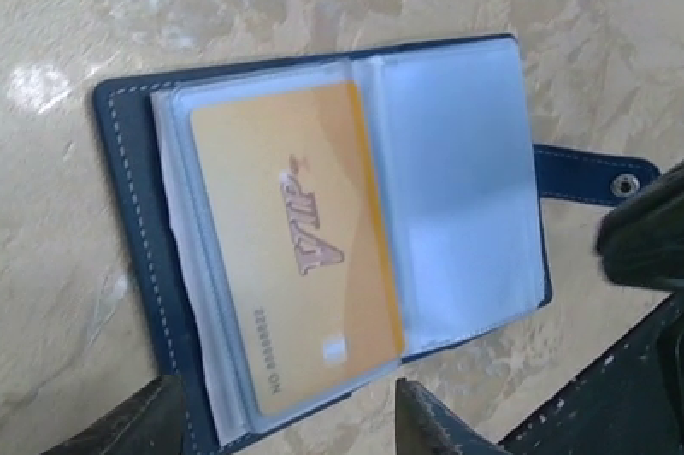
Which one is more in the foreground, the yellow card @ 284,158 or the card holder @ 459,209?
the yellow card
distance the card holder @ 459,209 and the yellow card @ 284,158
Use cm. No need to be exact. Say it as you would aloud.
seven centimetres
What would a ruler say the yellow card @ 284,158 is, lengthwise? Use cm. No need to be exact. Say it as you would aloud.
eight centimetres
